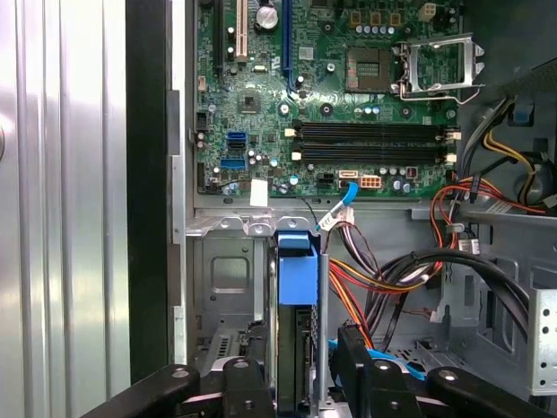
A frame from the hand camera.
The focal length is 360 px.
[request] Is the camera closer to the disk at (295, 301) than to the spot at (117, 35)? True or false?
[reply] true
[request] What is the distance between the camera and the spot at (294, 39) in centimetres? Round it.
[reply] 33 centimeters
[request] Guess how far the spot at (295, 8) is from the lens. (Unit: centimetres) Round it.
[reply] 33 centimeters
